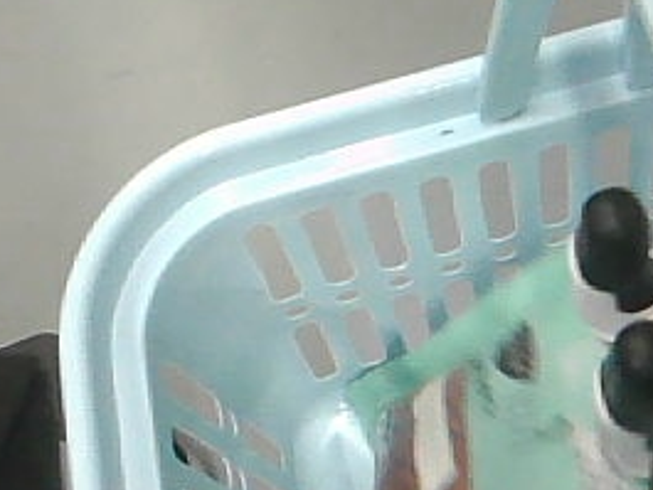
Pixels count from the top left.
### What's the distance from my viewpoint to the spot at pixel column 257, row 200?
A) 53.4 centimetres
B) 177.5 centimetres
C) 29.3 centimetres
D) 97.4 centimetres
C) 29.3 centimetres

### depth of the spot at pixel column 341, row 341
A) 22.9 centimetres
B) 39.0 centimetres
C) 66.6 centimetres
B) 39.0 centimetres

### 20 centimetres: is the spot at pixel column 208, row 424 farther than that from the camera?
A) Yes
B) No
A) Yes

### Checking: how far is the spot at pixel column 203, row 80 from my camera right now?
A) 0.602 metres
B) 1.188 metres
B) 1.188 metres

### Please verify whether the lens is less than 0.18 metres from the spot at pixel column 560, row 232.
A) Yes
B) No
B) No

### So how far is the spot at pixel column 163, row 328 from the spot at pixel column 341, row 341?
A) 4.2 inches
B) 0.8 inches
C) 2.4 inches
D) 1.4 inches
A) 4.2 inches

